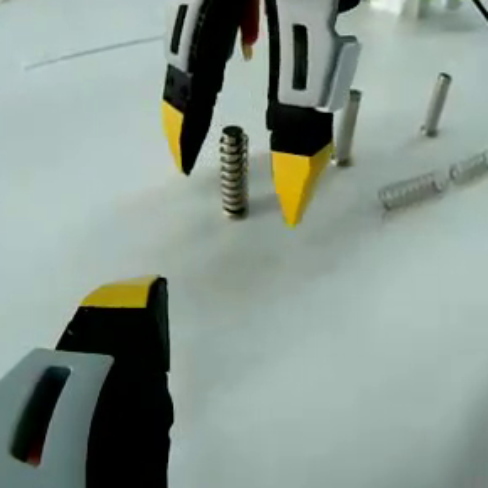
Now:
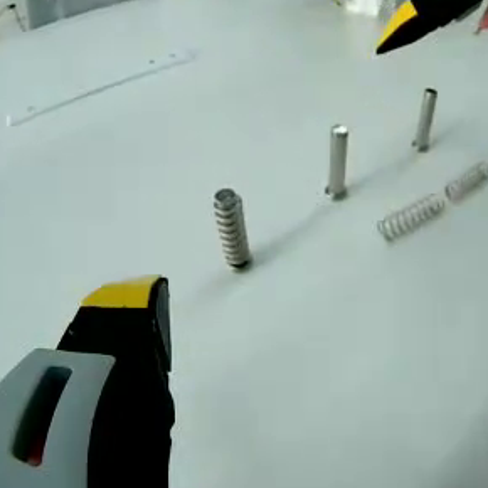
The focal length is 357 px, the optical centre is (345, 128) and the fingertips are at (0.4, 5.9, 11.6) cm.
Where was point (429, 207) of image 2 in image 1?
[432, 184]
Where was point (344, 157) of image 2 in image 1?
[353, 124]
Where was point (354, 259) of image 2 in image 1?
[353, 225]
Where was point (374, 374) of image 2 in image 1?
[362, 340]
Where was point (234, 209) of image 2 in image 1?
[240, 146]
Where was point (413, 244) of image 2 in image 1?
[414, 219]
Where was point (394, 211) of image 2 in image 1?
[397, 182]
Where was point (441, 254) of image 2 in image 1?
[440, 231]
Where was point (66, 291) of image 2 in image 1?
[59, 234]
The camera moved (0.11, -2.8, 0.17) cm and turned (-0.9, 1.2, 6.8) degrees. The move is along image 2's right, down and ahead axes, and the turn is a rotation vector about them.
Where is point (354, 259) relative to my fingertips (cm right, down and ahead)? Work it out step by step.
In image 1: (353, 225)
Lens distortion: too large to triangulate
Depth ≈ 21.2 cm
Right of the camera ≈ 0.5 cm
Down from the camera ≈ 8.2 cm
From the fingertips = (right, down, depth) − fingertips = (0.5, 8.2, 21.2) − (0.4, 5.9, 11.6) = (0.1, 2.3, 9.6) cm
Between the fingers? no
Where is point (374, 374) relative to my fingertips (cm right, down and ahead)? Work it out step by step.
In image 1: (362, 340)
Lens distortion: too large to triangulate
Depth ≈ 14.7 cm
Right of the camera ≈ 1.4 cm
Down from the camera ≈ 12.3 cm
From the fingertips = (right, down, depth) − fingertips = (1.4, 12.3, 14.7) − (0.4, 5.9, 11.6) = (1.0, 6.4, 3.1) cm
Between the fingers? no
